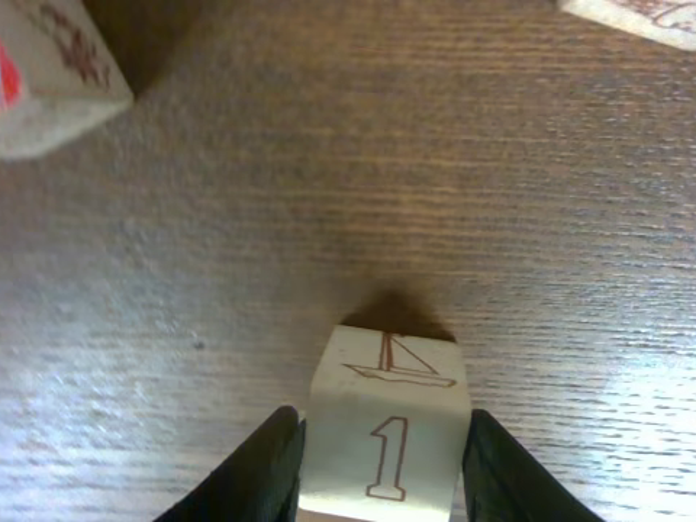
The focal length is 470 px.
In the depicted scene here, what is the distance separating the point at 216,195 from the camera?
0.368 ft

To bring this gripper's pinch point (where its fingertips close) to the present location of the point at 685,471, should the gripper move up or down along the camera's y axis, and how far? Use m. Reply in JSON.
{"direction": "down", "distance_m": 0.019}

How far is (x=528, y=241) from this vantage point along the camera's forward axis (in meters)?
0.104

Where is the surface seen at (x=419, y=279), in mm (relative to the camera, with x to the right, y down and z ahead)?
(17, 4, 110)

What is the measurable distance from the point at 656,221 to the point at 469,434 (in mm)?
63

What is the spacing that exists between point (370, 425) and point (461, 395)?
19mm

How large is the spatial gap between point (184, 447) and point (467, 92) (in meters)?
0.118

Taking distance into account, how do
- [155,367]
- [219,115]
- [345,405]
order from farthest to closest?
[155,367], [219,115], [345,405]

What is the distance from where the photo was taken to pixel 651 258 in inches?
3.98

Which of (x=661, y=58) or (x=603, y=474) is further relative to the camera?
(x=603, y=474)

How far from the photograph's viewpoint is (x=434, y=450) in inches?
3.30

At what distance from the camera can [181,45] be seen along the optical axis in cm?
10.4

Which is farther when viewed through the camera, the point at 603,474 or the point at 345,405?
the point at 603,474

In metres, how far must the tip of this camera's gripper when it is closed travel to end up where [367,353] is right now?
0.017

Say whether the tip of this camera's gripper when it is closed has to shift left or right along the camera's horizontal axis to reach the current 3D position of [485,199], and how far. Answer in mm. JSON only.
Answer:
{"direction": "right", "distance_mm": 24}

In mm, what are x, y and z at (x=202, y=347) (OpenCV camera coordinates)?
(-37, 22, 124)

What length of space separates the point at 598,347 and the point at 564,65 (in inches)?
2.54

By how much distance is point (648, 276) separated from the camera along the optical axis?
102mm

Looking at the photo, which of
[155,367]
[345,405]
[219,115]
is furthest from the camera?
[155,367]

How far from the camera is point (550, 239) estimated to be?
0.103 metres

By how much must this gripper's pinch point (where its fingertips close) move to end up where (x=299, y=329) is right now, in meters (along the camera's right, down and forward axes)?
(-0.018, -0.017, 0.024)

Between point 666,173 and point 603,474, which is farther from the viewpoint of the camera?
point 603,474

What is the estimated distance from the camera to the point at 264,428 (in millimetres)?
83

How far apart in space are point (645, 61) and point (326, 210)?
7.4cm

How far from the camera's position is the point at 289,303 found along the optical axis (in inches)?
4.61

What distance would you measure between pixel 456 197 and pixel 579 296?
37 mm

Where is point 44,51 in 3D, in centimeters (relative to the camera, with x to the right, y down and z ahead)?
(-5.4, -3.7, 8.7)
